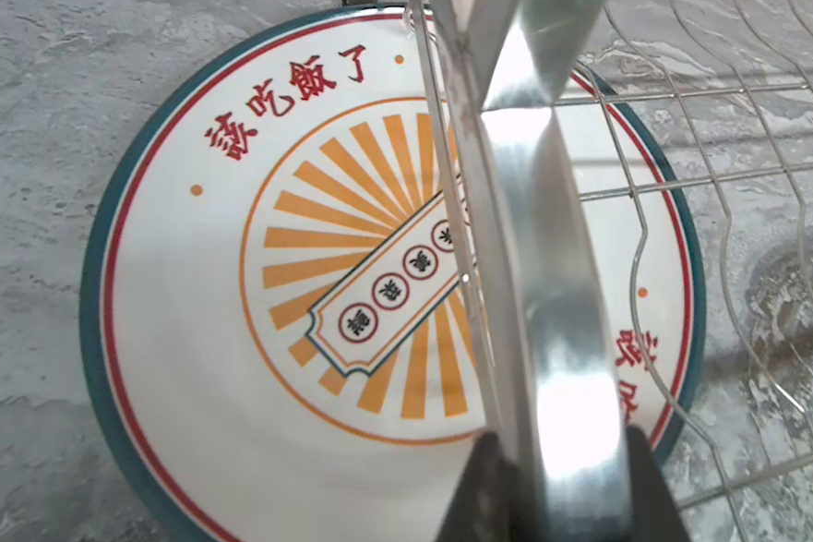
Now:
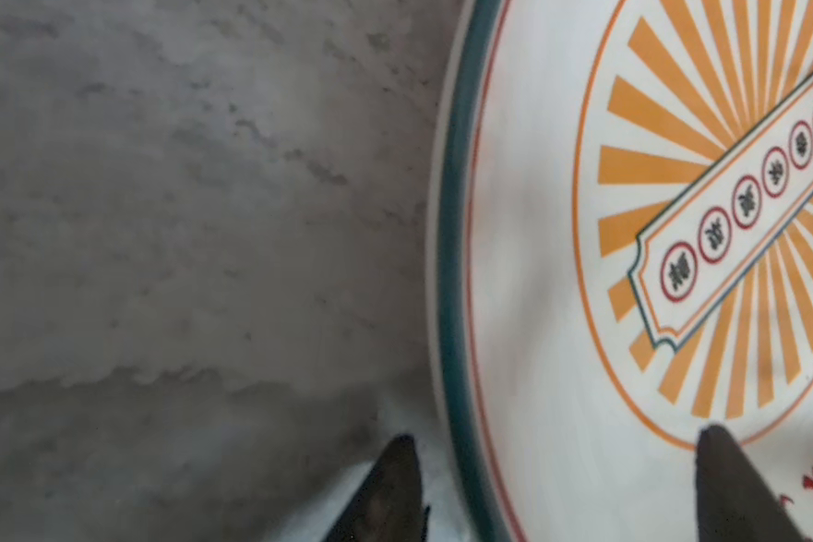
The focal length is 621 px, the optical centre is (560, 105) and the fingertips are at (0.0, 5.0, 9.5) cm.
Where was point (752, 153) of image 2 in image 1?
[417, 231]
